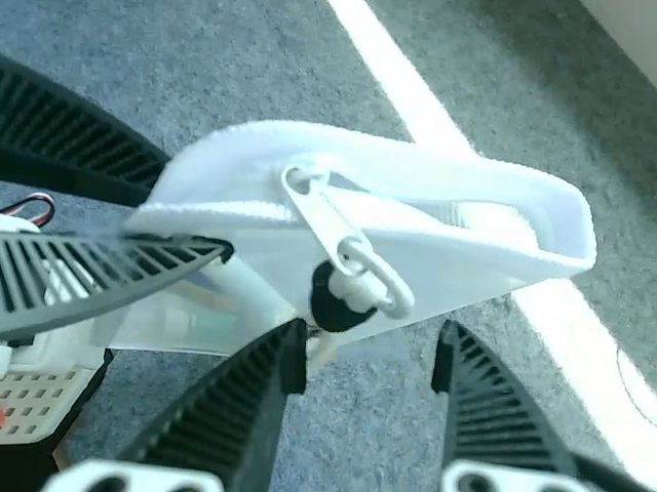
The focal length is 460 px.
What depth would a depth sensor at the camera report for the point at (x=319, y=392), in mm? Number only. 300
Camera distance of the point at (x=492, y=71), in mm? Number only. 411
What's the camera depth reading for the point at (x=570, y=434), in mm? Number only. 317
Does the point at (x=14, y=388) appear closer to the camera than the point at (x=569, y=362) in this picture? yes
